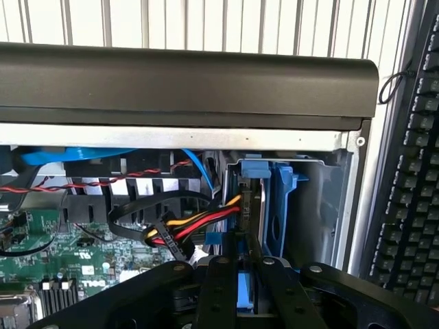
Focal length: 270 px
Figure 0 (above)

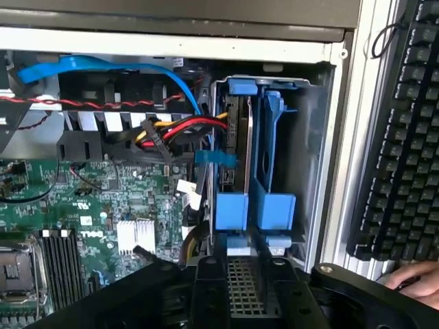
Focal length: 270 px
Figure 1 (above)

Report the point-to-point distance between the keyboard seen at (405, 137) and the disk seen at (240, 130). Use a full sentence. The straight-line distance between the keyboard seen at (405, 137) and the disk seen at (240, 130) is 24.2 cm.
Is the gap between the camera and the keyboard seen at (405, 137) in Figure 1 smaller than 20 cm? No.
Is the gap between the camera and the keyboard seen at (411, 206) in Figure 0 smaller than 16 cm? No.
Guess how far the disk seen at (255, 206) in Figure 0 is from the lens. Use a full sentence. From where the picture was taken, the disk seen at (255, 206) in Figure 0 is about 17.0 cm away.
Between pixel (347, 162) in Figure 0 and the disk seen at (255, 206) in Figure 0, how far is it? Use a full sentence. Measured point to point, the disk seen at (255, 206) in Figure 0 and pixel (347, 162) in Figure 0 are 6.0 cm apart.
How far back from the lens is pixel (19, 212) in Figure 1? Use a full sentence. From the lens, pixel (19, 212) in Figure 1 is about 31.9 cm away.
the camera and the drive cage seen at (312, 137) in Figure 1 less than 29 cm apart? Yes.
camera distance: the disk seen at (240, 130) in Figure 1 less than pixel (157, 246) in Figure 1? Yes.
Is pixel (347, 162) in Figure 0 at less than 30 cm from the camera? Yes.
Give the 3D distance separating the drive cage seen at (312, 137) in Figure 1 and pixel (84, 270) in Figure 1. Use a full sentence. Between the drive cage seen at (312, 137) in Figure 1 and pixel (84, 270) in Figure 1, the distance is 32.3 cm.
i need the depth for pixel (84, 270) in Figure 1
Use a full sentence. The camera sees pixel (84, 270) in Figure 1 at a depth of 34.4 cm.
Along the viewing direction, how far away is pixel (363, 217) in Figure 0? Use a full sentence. Seen from the camera, pixel (363, 217) in Figure 0 lies at a depth of 35.4 cm.
